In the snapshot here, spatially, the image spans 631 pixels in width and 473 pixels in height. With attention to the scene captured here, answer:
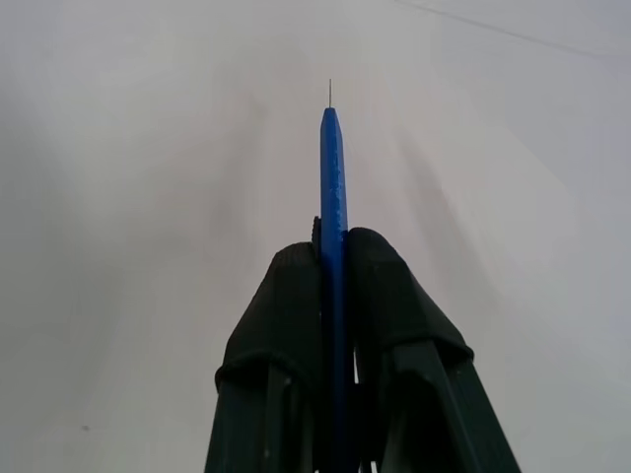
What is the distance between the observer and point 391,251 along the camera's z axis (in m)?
0.078

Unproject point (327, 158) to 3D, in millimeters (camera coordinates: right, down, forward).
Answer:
(5, -20, 101)

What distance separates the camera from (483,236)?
204 millimetres

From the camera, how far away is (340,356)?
0.069 meters

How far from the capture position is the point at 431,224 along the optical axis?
203 millimetres

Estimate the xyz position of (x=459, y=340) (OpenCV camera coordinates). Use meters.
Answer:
(0.024, 0.017, 0.062)

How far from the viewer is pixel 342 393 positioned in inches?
2.60

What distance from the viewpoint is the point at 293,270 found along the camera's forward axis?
0.074 metres

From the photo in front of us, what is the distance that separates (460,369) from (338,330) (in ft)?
0.071

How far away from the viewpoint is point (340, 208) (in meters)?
0.091

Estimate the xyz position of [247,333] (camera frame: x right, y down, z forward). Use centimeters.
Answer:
(-1.0, 1.6, 6.3)

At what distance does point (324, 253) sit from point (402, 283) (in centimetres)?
2.0

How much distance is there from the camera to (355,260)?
0.076 metres

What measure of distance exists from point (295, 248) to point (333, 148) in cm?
3.3

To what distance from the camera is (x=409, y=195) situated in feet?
0.685
